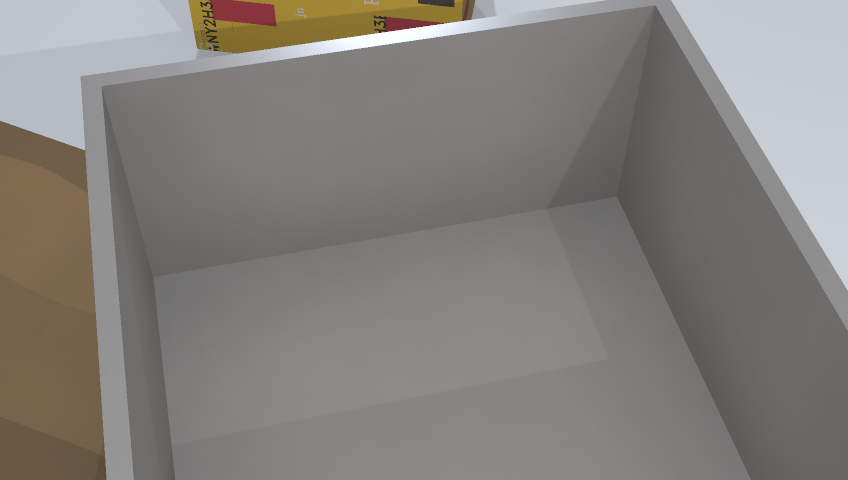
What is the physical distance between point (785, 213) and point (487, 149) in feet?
0.305

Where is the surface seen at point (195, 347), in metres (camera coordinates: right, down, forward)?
(-0.060, 0.028, 0.300)

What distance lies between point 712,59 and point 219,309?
0.611 feet

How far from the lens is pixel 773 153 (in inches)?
13.93

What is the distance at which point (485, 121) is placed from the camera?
0.301m

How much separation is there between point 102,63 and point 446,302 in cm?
15.1

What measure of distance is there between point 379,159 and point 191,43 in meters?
0.116

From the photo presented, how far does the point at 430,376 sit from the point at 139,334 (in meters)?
0.079

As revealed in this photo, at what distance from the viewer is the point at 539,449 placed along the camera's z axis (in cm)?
28.1

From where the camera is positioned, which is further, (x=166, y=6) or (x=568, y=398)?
(x=166, y=6)

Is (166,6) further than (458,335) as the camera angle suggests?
Yes

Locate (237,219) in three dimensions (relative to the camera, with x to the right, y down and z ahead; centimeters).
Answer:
(-5.0, -0.5, 30.6)

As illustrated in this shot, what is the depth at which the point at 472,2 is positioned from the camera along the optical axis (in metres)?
0.390

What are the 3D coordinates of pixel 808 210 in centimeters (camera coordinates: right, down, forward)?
(11.4, -0.9, 33.8)

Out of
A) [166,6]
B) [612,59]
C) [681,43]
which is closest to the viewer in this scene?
[681,43]

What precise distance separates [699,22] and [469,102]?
5.40 inches

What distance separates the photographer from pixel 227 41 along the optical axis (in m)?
0.378

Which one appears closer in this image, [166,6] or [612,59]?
[612,59]

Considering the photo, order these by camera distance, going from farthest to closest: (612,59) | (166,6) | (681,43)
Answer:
(166,6)
(612,59)
(681,43)

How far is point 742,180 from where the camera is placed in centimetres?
25.3

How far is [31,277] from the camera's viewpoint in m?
0.319

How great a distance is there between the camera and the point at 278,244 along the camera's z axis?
0.318 metres

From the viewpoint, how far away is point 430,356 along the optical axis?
299mm
